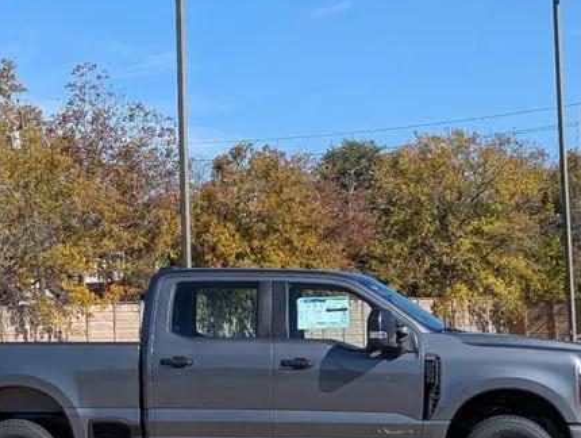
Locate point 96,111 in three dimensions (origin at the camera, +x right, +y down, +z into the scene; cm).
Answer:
(-704, -390, 4576)

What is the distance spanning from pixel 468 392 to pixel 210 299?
2377 mm

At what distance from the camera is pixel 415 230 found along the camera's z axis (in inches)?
2048

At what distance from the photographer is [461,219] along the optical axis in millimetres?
51888

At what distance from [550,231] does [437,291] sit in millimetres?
10142

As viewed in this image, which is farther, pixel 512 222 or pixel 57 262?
pixel 512 222

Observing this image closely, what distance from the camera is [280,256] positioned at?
4420cm

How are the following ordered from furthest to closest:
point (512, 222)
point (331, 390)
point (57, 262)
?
point (512, 222), point (57, 262), point (331, 390)

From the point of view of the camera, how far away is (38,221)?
37.2 metres

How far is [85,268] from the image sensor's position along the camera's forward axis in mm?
38348

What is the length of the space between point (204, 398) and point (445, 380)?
2.05 meters

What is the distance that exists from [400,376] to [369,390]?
29cm

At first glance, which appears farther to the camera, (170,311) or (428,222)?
(428,222)

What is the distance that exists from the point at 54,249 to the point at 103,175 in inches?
341

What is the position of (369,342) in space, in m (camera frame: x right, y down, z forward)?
(0.67, 1.05, 10.82)

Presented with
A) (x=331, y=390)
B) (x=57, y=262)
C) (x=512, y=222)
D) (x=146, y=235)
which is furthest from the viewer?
(x=512, y=222)

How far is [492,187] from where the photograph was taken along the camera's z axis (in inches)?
2042

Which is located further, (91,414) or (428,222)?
(428,222)

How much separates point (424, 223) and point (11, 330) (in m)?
20.1

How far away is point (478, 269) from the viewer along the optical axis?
169 ft

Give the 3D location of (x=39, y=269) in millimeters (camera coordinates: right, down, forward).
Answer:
(-7432, 1505, 37356)

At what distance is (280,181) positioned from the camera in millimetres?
45327

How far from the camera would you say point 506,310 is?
174ft
